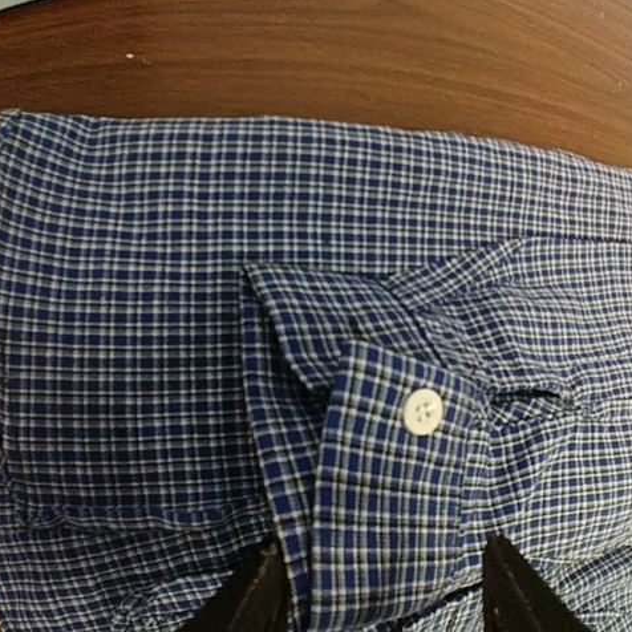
[request] Move the end effector until it points at the blue check shirt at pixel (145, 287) — how far in each direction, sideways and vertical?
[reply] Left by 7.9 centimeters, up by 4.4 centimeters.
[request] how far till the fingertips are even with the cuff
[reply] 0.9 centimeters.
[request] Where's the white button relative to you, gripper frame, all three ways?
[reply] Right by 0.9 centimeters, up by 2.4 centimeters, forward by 2.6 centimeters.
[request] Give me the range from the camera to the blue check shirt.
[reply] 13.2 centimeters.
[request] how do i move the hand so it points straight at the cuff, left/right and up/down
[reply] Left by 0.1 centimeters, up by 0.6 centimeters.
